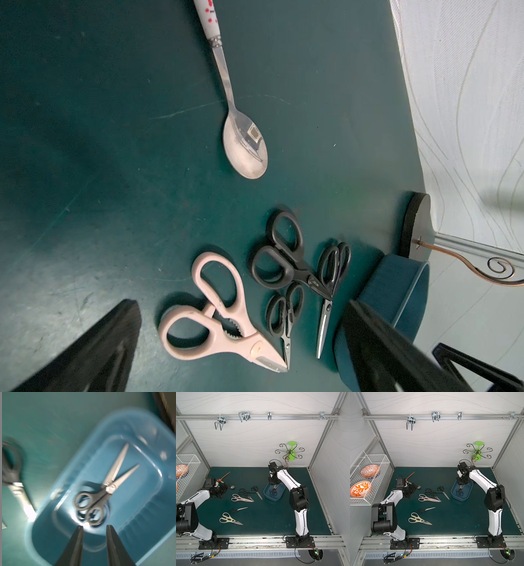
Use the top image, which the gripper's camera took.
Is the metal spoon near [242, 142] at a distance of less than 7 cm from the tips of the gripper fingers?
no
